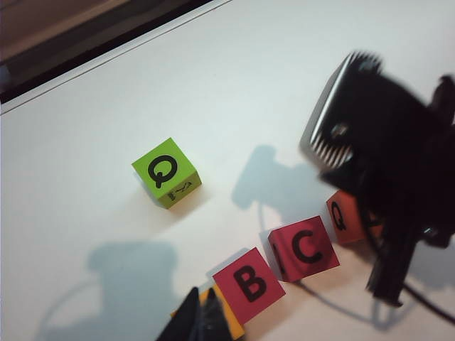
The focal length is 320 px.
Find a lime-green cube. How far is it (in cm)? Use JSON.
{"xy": [168, 173], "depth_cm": 34.2}
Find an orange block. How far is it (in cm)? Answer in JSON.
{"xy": [342, 205], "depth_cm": 33.0}
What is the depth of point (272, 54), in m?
0.445
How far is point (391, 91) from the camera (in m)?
0.178
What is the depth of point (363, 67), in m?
0.179
